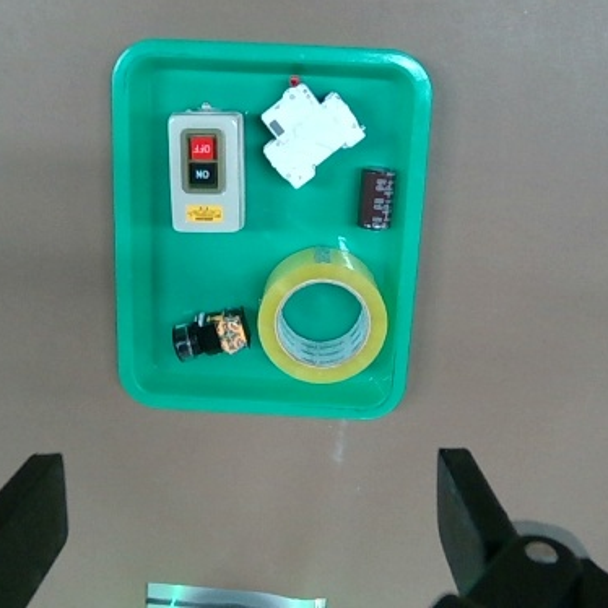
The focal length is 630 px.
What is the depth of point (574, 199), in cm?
55.5
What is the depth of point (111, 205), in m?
0.57
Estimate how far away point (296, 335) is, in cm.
58.7
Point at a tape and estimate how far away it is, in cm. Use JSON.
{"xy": [334, 360], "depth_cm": 55.4}
